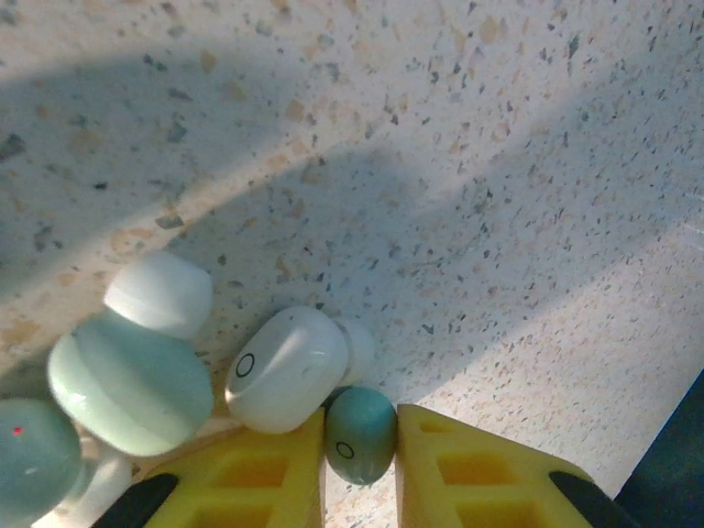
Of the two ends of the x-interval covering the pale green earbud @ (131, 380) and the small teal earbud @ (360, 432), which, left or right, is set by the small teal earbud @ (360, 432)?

right

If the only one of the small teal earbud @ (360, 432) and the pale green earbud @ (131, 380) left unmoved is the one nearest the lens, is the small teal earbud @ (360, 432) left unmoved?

no

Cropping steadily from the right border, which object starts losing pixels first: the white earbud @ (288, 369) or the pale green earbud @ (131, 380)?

the white earbud

